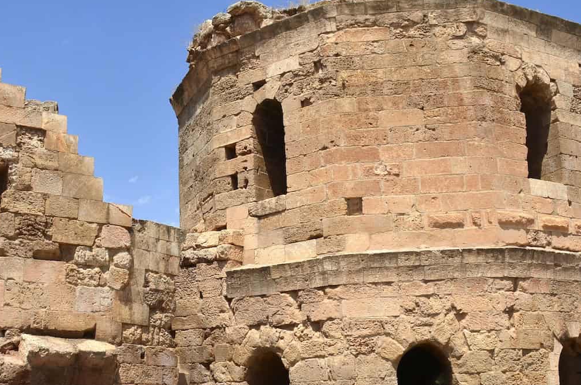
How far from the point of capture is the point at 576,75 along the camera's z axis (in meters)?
13.6

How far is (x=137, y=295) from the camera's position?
38.7 feet

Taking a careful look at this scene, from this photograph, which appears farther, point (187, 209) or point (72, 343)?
point (187, 209)

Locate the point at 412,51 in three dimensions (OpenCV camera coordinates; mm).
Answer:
(1833, -2106, 12414)

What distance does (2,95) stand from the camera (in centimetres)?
1103

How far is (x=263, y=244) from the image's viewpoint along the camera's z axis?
1275 cm

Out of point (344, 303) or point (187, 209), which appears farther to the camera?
point (187, 209)

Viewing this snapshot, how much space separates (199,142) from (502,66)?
5350 millimetres

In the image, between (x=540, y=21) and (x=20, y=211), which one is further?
(x=540, y=21)

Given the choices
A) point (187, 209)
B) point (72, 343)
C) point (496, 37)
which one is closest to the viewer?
point (72, 343)

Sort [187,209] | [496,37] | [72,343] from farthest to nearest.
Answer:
1. [187,209]
2. [496,37]
3. [72,343]

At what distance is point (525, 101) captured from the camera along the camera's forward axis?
1359 centimetres

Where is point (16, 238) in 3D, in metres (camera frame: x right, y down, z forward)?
(-3.60, 0.61, 10.73)

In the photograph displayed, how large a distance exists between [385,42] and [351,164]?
6.53ft

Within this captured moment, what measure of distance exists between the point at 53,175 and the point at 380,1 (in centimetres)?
548

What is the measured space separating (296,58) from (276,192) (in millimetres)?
2227

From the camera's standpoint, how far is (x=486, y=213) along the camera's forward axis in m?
11.7

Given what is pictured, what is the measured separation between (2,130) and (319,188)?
450 cm

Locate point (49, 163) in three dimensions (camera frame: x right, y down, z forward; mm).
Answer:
(-3281, -388, 11181)

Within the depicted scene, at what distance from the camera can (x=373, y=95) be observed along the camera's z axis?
12.3m

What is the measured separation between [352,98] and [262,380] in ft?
15.0

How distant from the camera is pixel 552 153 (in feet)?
42.8

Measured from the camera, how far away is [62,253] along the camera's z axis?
11.1 m
